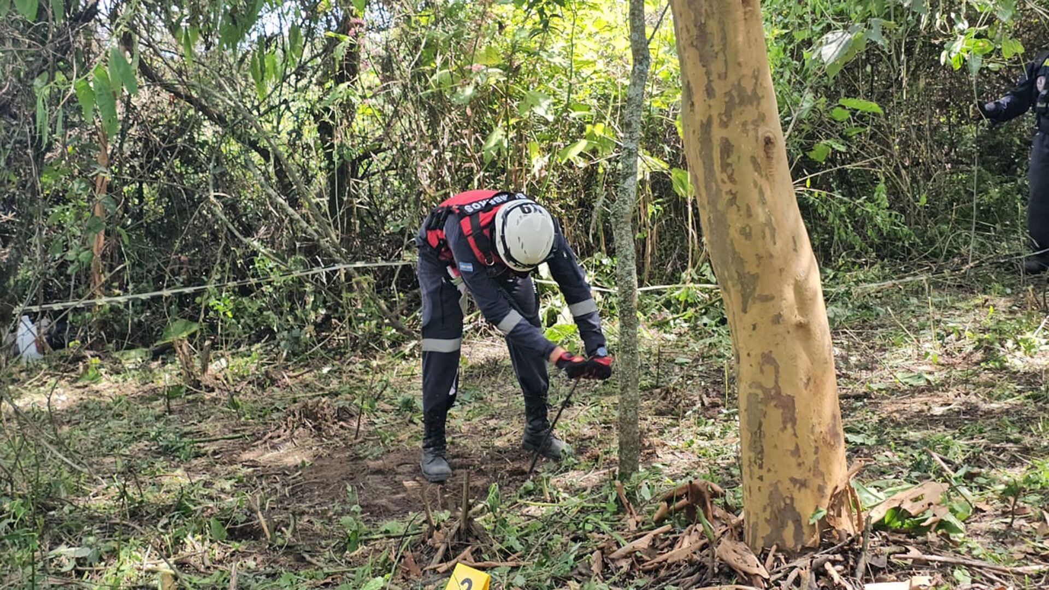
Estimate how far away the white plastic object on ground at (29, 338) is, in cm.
650.4
